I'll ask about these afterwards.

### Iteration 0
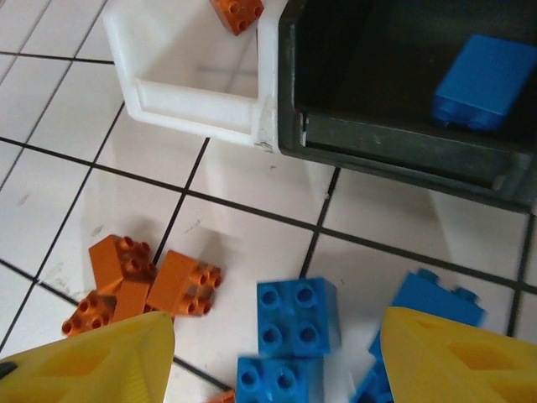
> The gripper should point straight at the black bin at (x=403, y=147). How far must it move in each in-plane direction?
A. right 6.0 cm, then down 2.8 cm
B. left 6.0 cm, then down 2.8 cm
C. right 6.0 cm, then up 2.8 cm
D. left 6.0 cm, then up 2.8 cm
C.

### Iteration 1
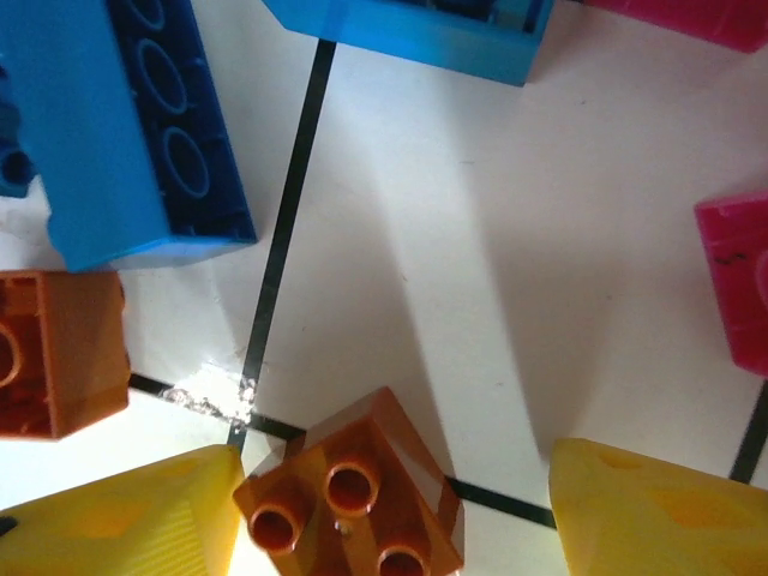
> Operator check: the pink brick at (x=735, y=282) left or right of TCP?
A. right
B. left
A.

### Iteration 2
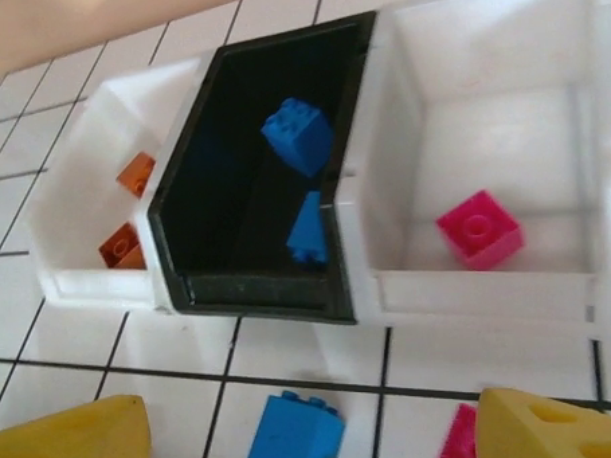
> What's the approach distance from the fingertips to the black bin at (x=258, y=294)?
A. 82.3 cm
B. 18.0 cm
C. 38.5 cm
B.

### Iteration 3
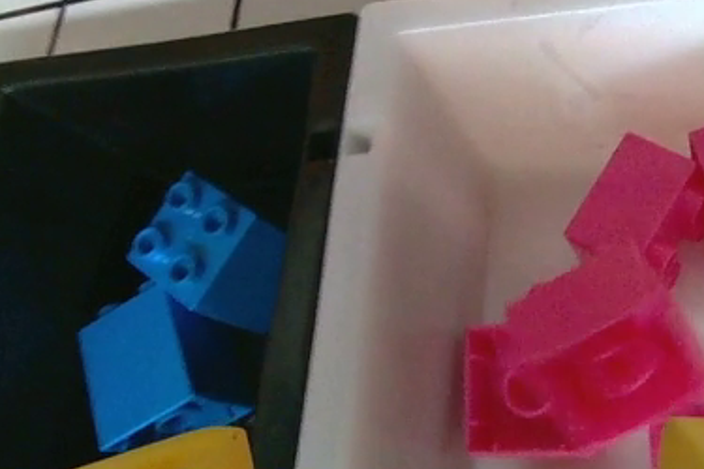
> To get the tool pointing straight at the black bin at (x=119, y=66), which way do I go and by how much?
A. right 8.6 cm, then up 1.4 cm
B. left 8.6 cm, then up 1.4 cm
B.

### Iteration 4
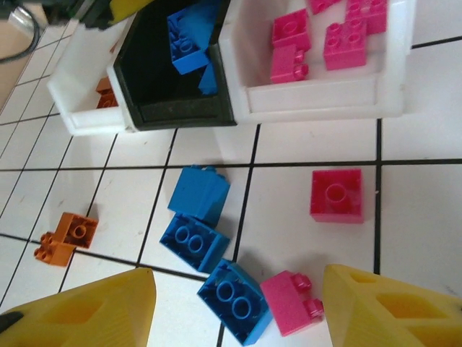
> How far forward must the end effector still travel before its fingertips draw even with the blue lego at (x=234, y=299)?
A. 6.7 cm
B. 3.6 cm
A.
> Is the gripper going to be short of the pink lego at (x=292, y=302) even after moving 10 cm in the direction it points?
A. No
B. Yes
A.
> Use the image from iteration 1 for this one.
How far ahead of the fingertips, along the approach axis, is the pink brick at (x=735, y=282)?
0.7 cm
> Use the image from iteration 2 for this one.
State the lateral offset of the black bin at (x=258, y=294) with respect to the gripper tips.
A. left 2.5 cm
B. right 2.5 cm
A.
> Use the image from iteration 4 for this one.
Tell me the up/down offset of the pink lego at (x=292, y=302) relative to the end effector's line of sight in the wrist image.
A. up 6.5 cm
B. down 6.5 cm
B.
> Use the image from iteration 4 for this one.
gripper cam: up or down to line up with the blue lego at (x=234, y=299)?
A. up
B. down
B.
